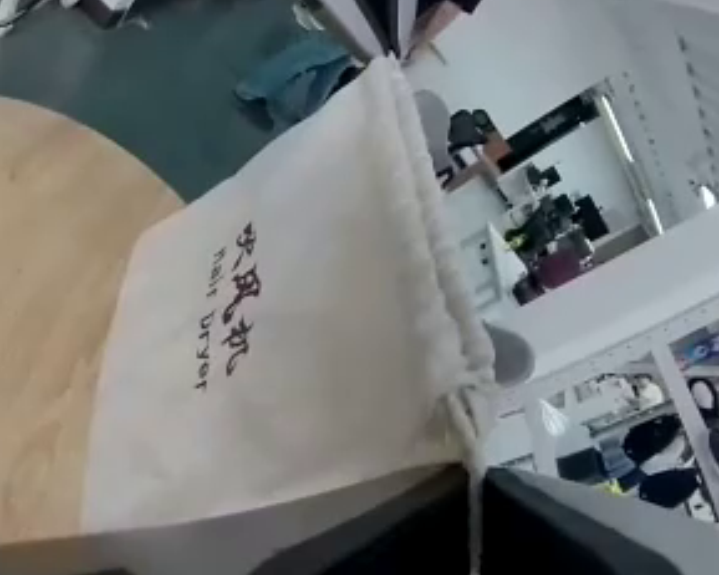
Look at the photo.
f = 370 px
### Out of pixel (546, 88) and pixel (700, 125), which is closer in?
Pixel (700, 125).

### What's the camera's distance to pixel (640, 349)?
85 cm.

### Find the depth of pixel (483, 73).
344 cm.

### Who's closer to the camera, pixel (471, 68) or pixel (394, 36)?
Pixel (394, 36).

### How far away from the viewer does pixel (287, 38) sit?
265 cm.

